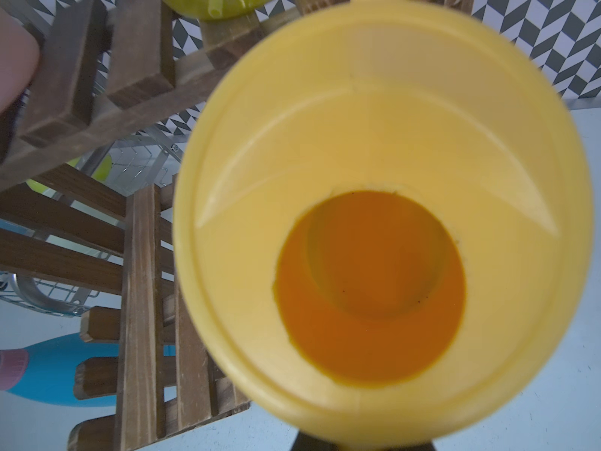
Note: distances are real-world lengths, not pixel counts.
Determine the distance from the spot at (183, 95) to the spot at (44, 396).
305 mm

Length of the straight line joining the spot at (55, 359) and the spot at (542, 33)?
627 mm

Depth to the spot at (159, 301), please.
225 mm

